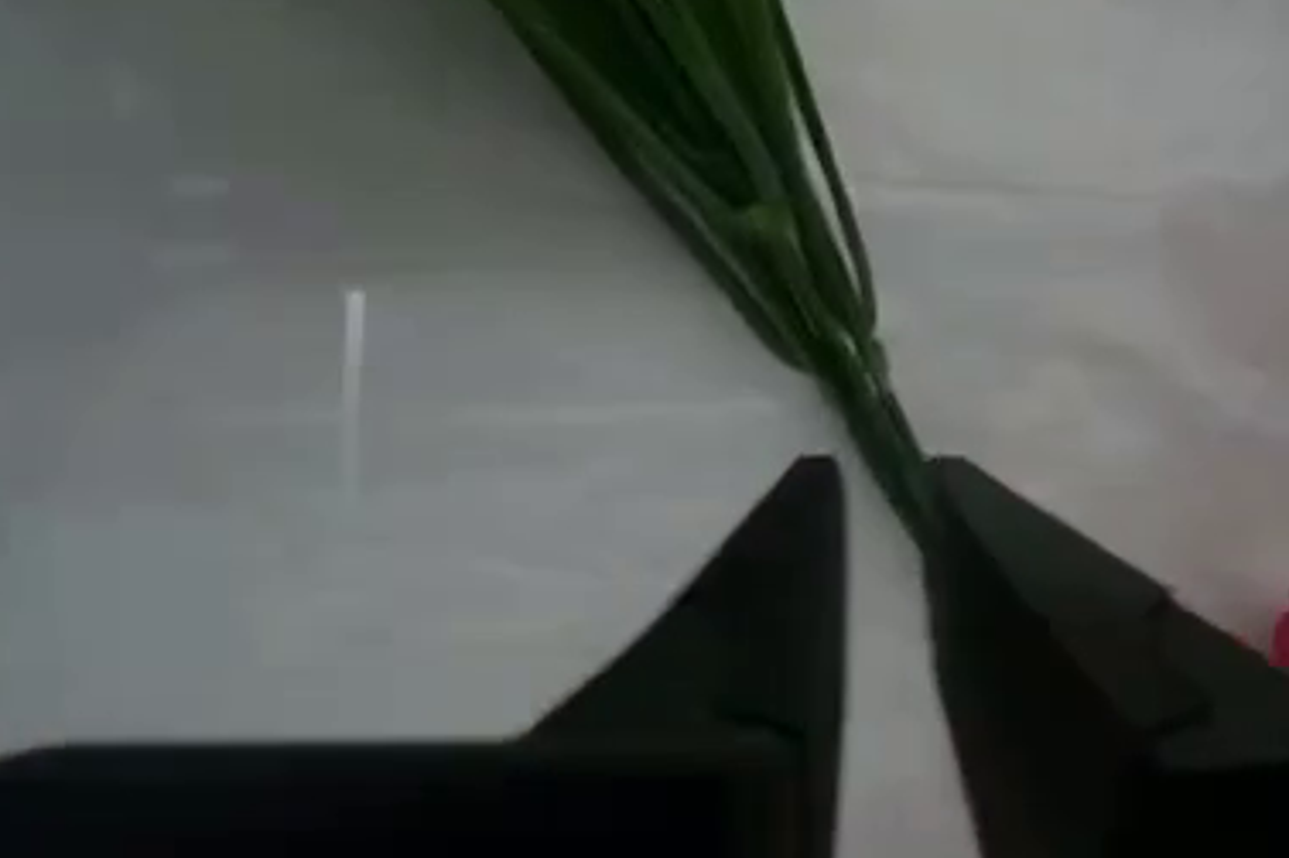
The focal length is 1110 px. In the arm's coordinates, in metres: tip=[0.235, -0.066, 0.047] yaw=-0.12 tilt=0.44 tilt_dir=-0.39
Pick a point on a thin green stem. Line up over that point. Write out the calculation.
Thin green stem: at (863, 381)
Spot straight below the gripper: (705, 297)
Offset right in the image ≈ 0.020 m
Offset up in the image ≈ -0.013 m
Image right, in the arm's axes = (cos(yaw), sin(yaw)) = (cos(-0.12), sin(-0.12)) = (0.993, -0.120)
Image up, in the arm's axes = (-sin(yaw), cos(yaw)) = (0.120, 0.993)
Move = offset right * image right + offset up * image up = 0.020 * (0.993, -0.120) + (-0.013) * (0.120, 0.993) = (0.018, -0.015) m
New position = tip + move = (0.235, -0.066) + (0.018, -0.015) = (0.253, -0.081) m
Length of the move = sqrt(0.018^2 + (-0.015)^2) = 0.023 m
Lined up before moving (within 0.02 m)? 0.023 >= 0.02, so no
